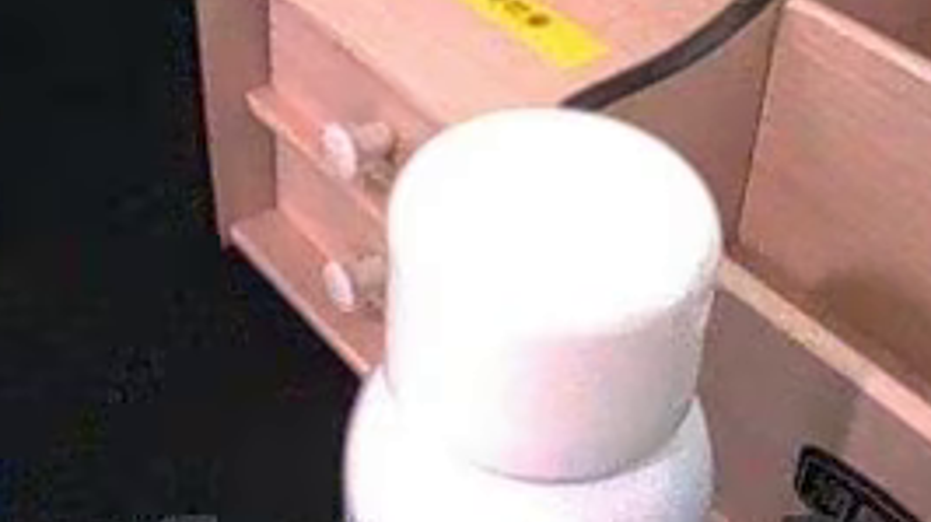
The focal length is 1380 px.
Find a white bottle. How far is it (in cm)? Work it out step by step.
Location: (526, 453)
Edge pixels: (349, 479), (710, 494)
Apparent span = √((710 − 349)² + (494 − 479)²) = 361 px
True span ≈ 4.1 cm
Distance from the camera = focal length × true span ÷ apparent span = 1380 × 4.1 ÷ 361 = 15.7 cm
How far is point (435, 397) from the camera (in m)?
0.144
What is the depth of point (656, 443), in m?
0.148
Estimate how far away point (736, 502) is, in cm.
23.3
